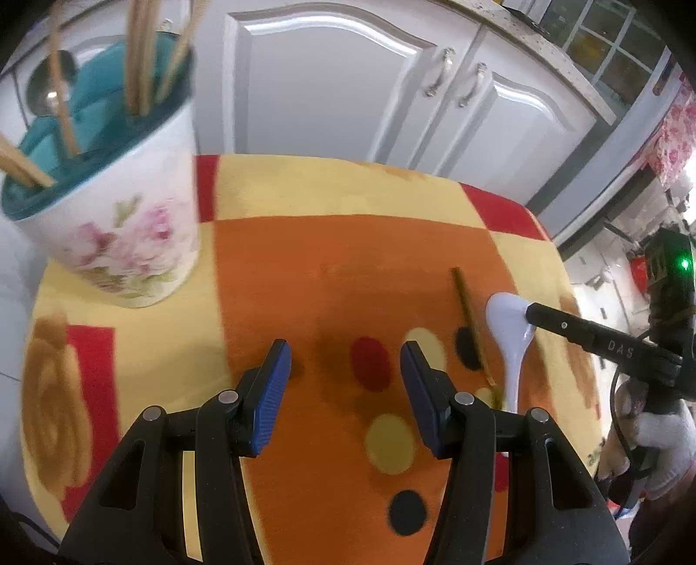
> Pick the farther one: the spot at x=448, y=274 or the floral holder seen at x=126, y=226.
spot at x=448, y=274
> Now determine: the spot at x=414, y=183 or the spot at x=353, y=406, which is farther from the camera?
spot at x=414, y=183
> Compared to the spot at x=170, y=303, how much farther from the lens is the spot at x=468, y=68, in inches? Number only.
6.6
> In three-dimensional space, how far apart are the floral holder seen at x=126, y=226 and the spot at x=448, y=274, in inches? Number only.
8.8
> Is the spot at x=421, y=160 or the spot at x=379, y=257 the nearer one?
spot at x=379, y=257
